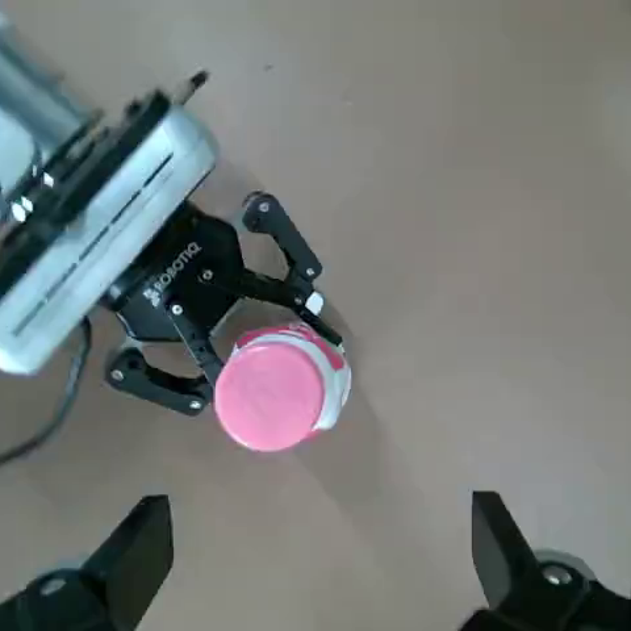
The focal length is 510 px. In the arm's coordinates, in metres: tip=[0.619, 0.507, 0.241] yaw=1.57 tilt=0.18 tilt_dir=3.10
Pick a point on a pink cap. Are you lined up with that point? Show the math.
Pink cap: pixel (268, 388)
Spot straight below the gripper: (342, 408)
Gap right in the image ≈ -0.022 m
Gap up in the image ≈ 0.031 m
Image right, in the arm's axes = (cos(yaw), sin(yaw)) = (cos(1.57), sin(1.57)) = (0.001, 1.000)
Image up, in the arm's axes = (-sin(yaw), cos(yaw)) = (-1.000, 0.001)
Move = gap right × image right + gap up × image up = -0.022 × (0.001, 1.000) + 0.031 × (-1.000, 0.001) = (-0.031, -0.022) m
Target = tip + move = (0.619, 0.507) + (-0.031, -0.022) = (0.588, 0.485) m
Distance to move = √((-0.031)² + (-0.022)²) = 0.038 m
Lined up (within 0.02 m)? 0.038 ≥ 0.02, so no
